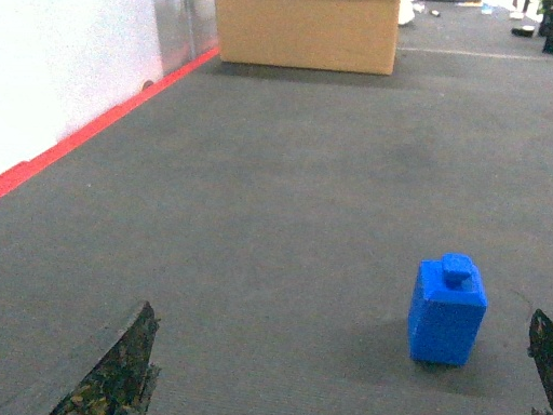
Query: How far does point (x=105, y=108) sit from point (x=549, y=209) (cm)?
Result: Estimated: 78.8 cm.
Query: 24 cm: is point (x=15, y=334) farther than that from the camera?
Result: yes
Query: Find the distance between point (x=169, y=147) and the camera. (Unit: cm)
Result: Roughly 72.6 cm from the viewpoint.
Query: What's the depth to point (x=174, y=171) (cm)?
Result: Looks like 65.0 cm.
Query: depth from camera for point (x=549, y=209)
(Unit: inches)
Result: 21.4 in or so.
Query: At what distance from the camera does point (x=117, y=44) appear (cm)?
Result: It's 90.2 cm away.
